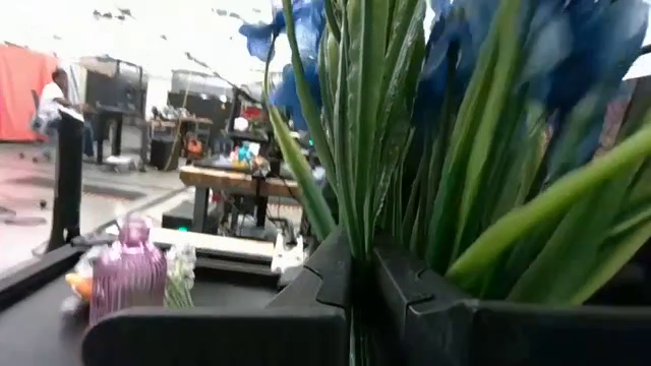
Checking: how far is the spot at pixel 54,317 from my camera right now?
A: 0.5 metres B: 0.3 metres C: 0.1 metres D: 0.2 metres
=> B
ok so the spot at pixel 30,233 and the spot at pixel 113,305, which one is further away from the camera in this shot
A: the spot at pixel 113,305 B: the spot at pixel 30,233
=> B
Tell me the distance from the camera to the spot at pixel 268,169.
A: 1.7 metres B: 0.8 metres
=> A
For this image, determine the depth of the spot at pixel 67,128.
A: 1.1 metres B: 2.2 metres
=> B
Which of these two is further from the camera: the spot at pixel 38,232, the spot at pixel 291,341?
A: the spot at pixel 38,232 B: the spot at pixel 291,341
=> A
